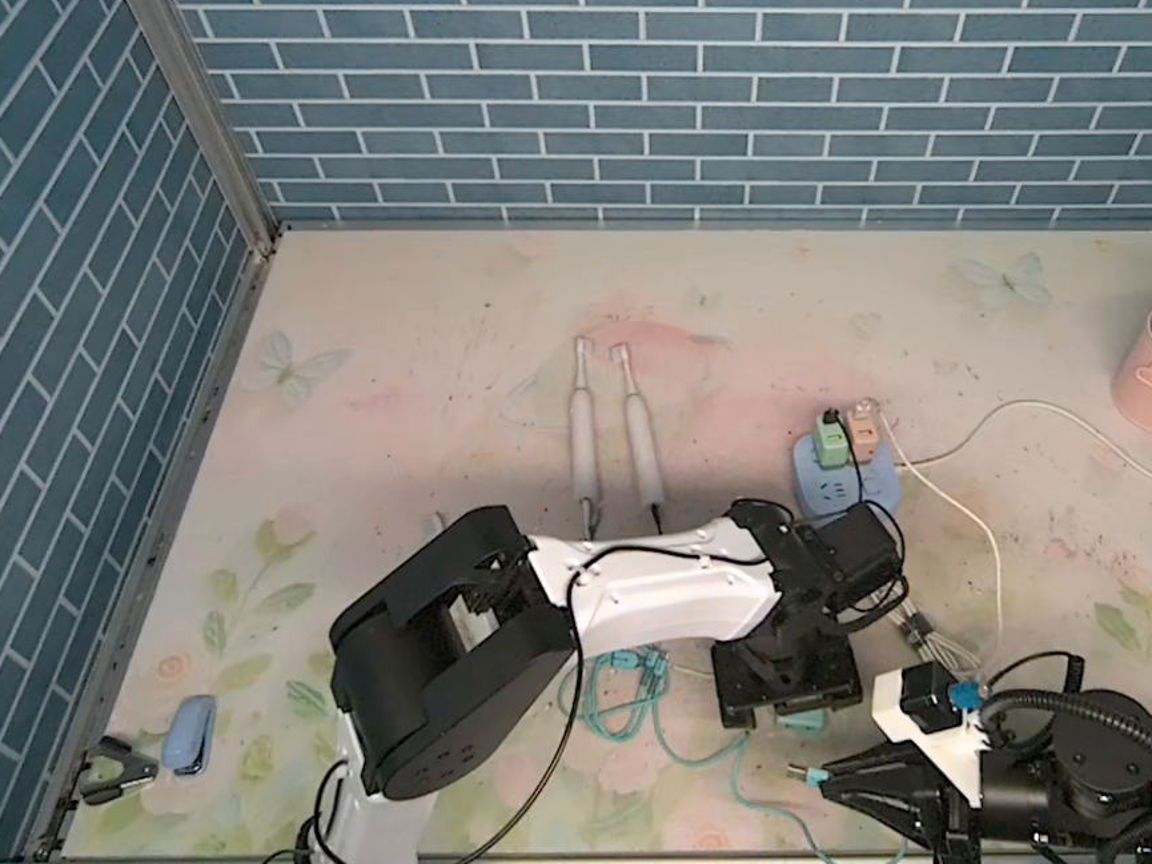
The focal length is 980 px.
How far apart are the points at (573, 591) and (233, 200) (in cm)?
90.6
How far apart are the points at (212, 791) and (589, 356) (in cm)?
53.5
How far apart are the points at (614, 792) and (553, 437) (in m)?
0.356
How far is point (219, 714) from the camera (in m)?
0.859
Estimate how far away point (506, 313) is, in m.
1.151
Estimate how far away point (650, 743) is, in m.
0.845
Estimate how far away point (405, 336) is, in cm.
113.0
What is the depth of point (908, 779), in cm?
62.3
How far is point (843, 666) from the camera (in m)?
0.769
